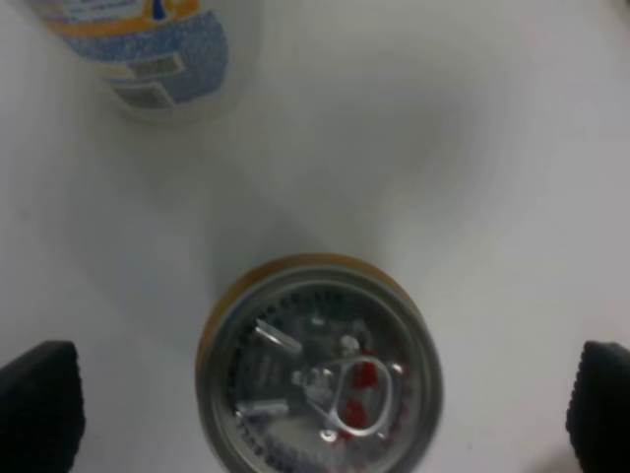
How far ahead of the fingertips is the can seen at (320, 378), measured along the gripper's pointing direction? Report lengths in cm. Approximately 2.2 cm.
